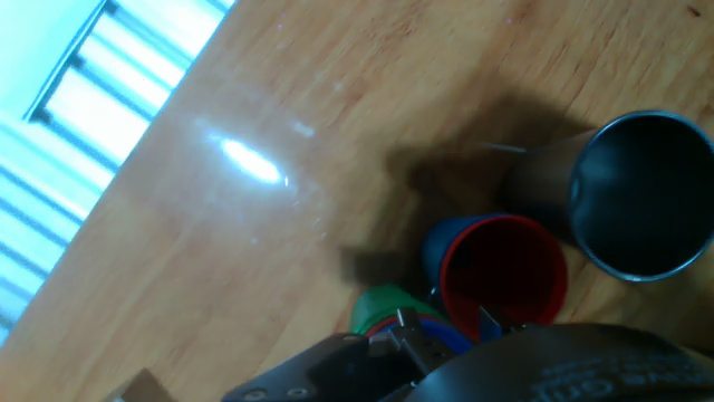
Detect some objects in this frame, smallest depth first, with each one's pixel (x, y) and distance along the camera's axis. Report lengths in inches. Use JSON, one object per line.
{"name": "green cup", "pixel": [379, 303], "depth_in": 13.0}
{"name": "black metal cup", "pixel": [635, 192], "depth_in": 13.3}
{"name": "blue and red cup", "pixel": [512, 265], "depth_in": 14.1}

